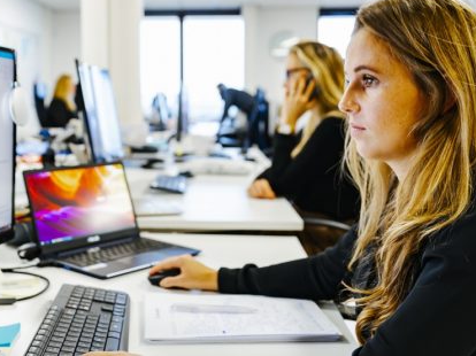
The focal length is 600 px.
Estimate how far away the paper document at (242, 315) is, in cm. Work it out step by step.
Opposite edges: (142, 330), (341, 330)
Actual size ~ 32.5 cm
Size in pixels = 341 - 142 = 199 px
Depth = focal length * actual size / size in pixels = 600 * 32.5 / 199 = 98.0 cm
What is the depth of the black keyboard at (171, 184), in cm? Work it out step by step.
Opposite edges: (150, 184), (187, 187)
Actual size ~ 13.7 cm
Size in pixels = sqrt((187 - 150)**2 + (187 - 184)**2) = 37 px
Depth = focal length * actual size / size in pixels = 600 * 13.7 / 37 = 222.2 cm
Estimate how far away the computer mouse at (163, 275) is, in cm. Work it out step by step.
Opposite edges: (149, 282), (180, 270)
Actual size ~ 6.6 cm
Size in pixels = sqrt((180 - 149)**2 + (282 - 270)**2) = 33 px
Depth = focal length * actual size / size in pixels = 600 * 6.6 / 33 = 120.0 cm
